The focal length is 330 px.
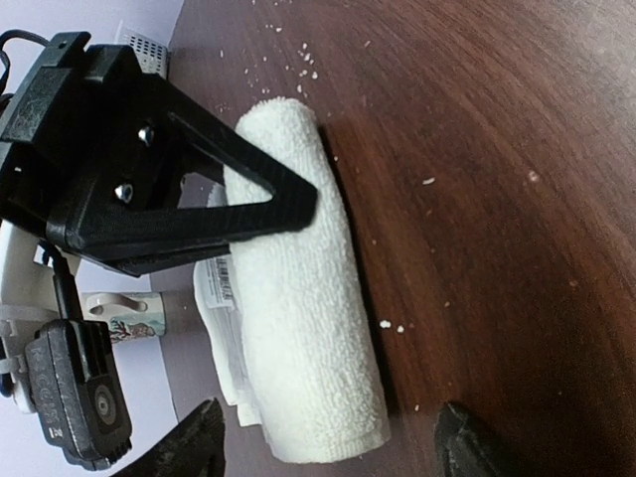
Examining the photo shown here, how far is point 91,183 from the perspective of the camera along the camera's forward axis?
81 millimetres

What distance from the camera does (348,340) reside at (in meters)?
0.100

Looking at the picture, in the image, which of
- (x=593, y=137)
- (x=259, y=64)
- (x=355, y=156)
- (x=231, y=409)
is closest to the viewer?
(x=593, y=137)

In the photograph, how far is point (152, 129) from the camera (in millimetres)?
100

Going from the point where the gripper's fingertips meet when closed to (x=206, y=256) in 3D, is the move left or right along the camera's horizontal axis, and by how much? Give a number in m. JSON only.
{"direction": "left", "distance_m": 0.048}

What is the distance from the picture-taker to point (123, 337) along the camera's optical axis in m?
0.453

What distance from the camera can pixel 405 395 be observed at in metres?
0.108

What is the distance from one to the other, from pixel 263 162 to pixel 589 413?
0.123m

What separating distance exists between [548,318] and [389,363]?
0.198 feet

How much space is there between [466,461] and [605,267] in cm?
5.8

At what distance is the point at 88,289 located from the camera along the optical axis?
1.776 ft

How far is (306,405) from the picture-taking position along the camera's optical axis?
0.091 meters

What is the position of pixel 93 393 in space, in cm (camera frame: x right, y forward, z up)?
(-8.0, 8.9, -5.0)

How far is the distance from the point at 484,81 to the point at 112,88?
0.114 m

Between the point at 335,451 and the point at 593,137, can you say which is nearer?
the point at 593,137

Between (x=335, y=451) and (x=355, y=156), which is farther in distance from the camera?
(x=355, y=156)

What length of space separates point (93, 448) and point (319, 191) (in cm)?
11.9

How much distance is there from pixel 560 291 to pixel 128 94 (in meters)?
0.141

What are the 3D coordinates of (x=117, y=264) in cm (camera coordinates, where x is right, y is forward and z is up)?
(-8.3, 11.5, -0.6)

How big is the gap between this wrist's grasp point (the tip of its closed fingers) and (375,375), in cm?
2.1

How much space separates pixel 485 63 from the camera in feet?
0.259

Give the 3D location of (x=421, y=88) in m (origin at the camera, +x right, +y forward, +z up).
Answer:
(0.031, 0.098, 0.052)

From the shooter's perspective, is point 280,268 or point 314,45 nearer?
point 280,268

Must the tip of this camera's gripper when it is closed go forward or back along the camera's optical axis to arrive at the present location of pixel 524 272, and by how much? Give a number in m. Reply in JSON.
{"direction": "back", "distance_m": 0.017}

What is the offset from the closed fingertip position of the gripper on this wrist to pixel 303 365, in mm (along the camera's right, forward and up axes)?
(-8, 2, 18)

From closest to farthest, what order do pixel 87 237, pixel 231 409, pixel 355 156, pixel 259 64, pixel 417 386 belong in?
pixel 87 237 → pixel 417 386 → pixel 355 156 → pixel 259 64 → pixel 231 409

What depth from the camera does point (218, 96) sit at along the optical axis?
0.840 feet
